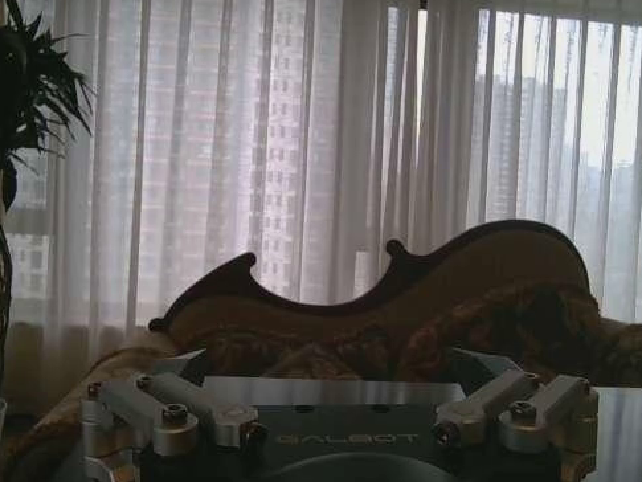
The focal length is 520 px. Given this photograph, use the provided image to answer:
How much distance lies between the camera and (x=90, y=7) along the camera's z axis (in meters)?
2.325

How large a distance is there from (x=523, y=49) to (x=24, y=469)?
2.715m

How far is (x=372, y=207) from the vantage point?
2.553 m

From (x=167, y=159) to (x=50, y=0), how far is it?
34.62 inches

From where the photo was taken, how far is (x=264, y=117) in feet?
8.059

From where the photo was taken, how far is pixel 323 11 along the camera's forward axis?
8.138 feet

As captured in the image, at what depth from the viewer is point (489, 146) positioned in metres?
2.655

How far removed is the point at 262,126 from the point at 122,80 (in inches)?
26.49

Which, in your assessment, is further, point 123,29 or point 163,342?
point 123,29

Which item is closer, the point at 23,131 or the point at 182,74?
the point at 23,131

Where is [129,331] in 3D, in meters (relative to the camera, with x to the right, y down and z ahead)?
(-0.888, 0.419, 2.379)

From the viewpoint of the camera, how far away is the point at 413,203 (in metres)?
2.590

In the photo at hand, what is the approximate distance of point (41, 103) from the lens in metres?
1.822

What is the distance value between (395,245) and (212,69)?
3.972 ft

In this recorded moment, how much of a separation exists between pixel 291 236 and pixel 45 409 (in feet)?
4.484

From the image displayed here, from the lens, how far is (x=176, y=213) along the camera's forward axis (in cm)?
241.0

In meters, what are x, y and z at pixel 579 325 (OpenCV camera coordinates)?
(0.856, 0.280, 1.757)

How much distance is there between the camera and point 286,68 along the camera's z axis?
2465 mm

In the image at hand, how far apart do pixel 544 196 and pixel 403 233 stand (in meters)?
0.771

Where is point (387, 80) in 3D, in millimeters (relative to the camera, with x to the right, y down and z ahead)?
(320, -784, 2550)
